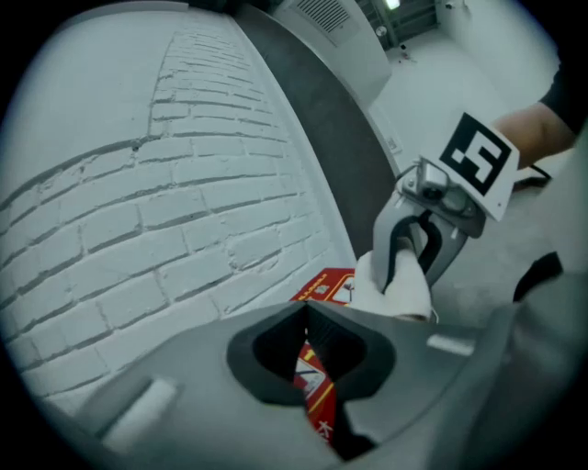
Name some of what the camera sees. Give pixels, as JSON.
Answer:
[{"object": "box", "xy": [316, 390]}]

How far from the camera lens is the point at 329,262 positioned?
419 millimetres

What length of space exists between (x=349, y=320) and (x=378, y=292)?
8.9cm

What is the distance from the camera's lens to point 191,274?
0.629ft

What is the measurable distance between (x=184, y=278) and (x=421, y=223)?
33.7 centimetres

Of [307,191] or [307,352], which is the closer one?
[307,352]

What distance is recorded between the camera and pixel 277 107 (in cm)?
41.0

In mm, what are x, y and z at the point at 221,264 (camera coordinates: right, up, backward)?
(-138, -57, -229)

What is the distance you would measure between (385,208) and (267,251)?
0.237 m

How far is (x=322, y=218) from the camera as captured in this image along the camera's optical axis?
43.8 centimetres

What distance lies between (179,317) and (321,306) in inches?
9.13

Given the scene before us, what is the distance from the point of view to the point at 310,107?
377 millimetres

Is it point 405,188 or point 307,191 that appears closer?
point 405,188

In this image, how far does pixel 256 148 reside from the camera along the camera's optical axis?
1.068 ft

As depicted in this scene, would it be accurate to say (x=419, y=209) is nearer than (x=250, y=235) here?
Yes

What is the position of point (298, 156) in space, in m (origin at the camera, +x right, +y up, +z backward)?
(0.000, 0.256, -0.423)

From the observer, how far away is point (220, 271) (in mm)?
224

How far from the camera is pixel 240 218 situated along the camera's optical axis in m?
0.269
